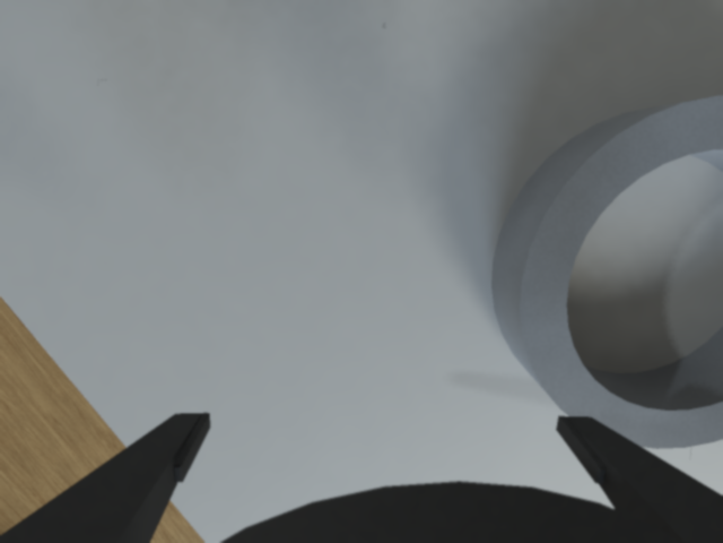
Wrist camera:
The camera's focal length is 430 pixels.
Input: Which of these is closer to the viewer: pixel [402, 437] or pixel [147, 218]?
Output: pixel [147, 218]
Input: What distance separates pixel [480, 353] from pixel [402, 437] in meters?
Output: 0.042
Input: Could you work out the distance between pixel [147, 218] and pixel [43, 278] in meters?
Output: 0.039
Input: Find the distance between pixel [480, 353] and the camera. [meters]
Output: 0.150
